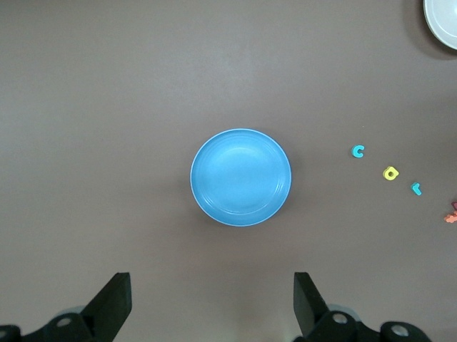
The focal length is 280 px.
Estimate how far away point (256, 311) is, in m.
0.63
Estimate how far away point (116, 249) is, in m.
0.60
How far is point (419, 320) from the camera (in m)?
0.63
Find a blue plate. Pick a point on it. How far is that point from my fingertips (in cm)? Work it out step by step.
Where the fingertips would meet: pixel (213, 278), depth ≈ 16.4 cm
Blue plate: pixel (240, 171), depth ≈ 55.5 cm
Ahead = object depth − fingertip depth = 55.5 − 16.4 = 39.1 cm
Right of the fingertips ≈ 2.9 cm
Down from the fingertips ≈ -6.8 cm
Distance = √(ahead² + right² + down²) = √(39.1² + 2.9² + (-6.8)²) = 39.8 cm
